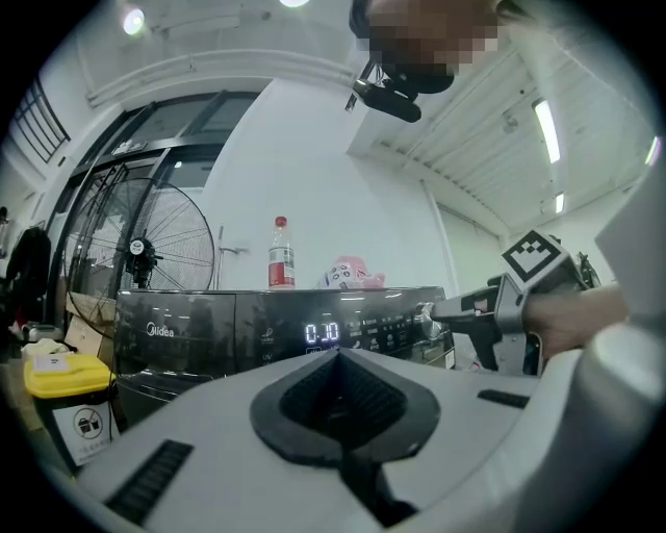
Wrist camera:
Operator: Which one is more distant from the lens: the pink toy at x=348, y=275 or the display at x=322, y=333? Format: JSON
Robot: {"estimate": "pink toy"}
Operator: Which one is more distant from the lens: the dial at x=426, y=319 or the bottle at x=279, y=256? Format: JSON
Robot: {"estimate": "bottle"}
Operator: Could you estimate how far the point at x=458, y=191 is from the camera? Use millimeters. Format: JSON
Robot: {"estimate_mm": 2094}
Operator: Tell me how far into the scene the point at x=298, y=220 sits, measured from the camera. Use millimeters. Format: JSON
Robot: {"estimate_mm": 1067}
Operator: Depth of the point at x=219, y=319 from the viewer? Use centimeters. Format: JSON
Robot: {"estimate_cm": 14.1}
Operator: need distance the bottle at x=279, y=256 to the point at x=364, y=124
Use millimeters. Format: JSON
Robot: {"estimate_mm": 1522}
